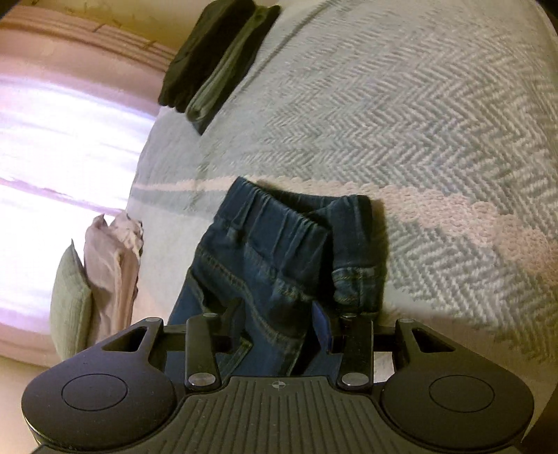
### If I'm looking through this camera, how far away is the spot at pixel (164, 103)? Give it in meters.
Approximately 0.489 m.

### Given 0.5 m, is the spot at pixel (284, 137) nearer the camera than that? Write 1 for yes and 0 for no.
1

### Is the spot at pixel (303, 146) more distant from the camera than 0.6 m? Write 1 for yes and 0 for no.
0

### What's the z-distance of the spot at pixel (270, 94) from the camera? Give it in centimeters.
Maybe 33.0 cm.

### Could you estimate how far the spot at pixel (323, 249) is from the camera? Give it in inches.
Roughly 6.6 in from the viewpoint.

